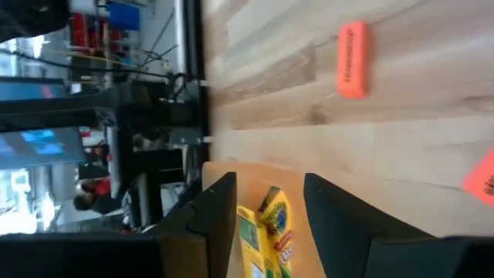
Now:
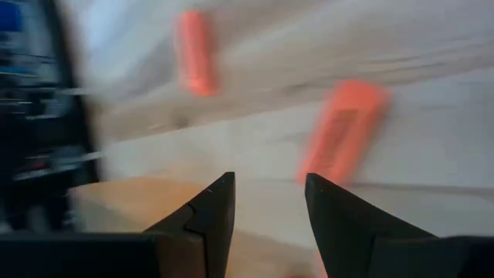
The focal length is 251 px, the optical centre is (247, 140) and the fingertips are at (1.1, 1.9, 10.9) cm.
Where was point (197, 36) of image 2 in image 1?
[358, 45]
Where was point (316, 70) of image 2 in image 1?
out of view
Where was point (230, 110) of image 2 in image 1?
[381, 114]
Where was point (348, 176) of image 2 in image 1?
out of view
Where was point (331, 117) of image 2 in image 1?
out of view
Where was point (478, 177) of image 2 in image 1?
out of view
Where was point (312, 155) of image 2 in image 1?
[492, 168]
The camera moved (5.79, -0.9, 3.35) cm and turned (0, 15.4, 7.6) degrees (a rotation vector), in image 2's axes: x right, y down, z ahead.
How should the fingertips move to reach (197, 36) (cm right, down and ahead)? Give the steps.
Same point in image 1: (358, 45)
Lens distortion: small
Corrected for the turn = (358, 45) rotated by (0, -15.4, -7.6) degrees = (272, 43)
Disparity in x = 272 - 197 = 75 px
Pixels from centre = 272 - 247 = 25 px
Depth = (focal length × move right - pixels from centre × move ahead) / disparity = (251 × 5.79 - 25 × 3.35) / 75 = (1453.29 - 83.75) / 75 = 1369.54 / 75 = 18.3 cm
Right of the camera = (x - centre x) × depth / focal length = (197 - 247) × 18.3 / 251 = -3.6 cm
Down from the camera = (y - centre y) × depth / focal length = (36 - 140) × 18.3 / 251 = -7.6 cm
Offset = (right, down, depth) - fingertips = (-3.6, -7.6, 18.3) - (1.1, 1.9, 10.9) = (-4.7, -9.5, 7.4) cm
Between the fingers? no
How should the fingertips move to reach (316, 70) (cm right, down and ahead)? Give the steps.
Same point in image 1: out of view, so can't triangulate
Depth by eye ≈ 13.0 cm
Right of the camera = (x - centre x) × depth / focal length = (316 - 247) × 13.0 / 251 = 3.6 cm
Down from the camera = (y - centre y) × depth / focal length = (70 - 140) × 13.0 / 251 = -3.6 cm
Offset = (right, down, depth) - fingertips = (3.6, -3.6, 13.0) - (1.1, 1.9, 10.9) = (2.5, -5.5, 2.1) cm
Between the fingers? no
